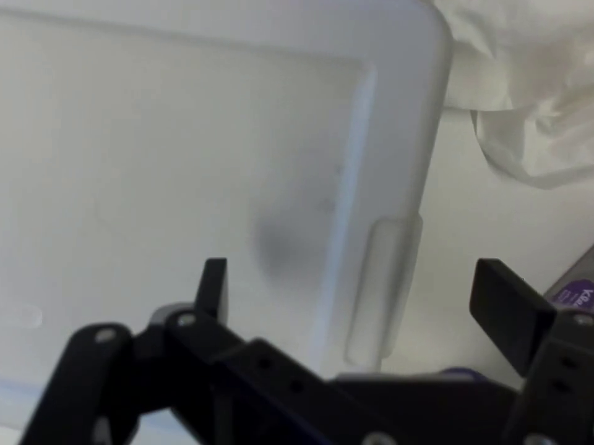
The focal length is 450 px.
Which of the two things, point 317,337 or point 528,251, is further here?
point 528,251

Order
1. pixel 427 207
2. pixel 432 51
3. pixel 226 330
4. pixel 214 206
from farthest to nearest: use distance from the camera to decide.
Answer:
pixel 427 207
pixel 214 206
pixel 432 51
pixel 226 330

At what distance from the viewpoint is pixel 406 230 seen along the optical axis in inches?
6.27

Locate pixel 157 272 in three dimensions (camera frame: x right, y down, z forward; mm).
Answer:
(-57, 20, 180)

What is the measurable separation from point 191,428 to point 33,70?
0.457 ft

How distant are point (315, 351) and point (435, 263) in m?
0.140

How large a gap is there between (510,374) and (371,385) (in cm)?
25.1

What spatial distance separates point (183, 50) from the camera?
0.505 ft

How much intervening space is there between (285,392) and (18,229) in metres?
0.153

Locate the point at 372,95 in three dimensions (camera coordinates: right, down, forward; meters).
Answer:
(0.024, -0.041, 0.149)

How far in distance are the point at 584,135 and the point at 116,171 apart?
232mm

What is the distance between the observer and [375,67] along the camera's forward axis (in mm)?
146

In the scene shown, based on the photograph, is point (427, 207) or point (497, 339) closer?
point (497, 339)

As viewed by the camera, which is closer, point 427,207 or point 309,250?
point 309,250

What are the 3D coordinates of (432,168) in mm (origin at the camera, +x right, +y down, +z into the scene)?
(80, -32, 278)

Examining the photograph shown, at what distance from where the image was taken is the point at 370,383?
0.320ft

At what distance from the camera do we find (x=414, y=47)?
0.143 m

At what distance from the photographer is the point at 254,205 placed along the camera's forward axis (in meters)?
0.167

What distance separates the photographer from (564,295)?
0.948 ft

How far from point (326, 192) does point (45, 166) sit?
4.35 inches

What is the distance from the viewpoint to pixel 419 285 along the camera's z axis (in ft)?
0.970

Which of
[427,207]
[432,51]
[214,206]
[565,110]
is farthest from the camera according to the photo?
[427,207]

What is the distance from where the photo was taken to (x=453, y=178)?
27.8 centimetres
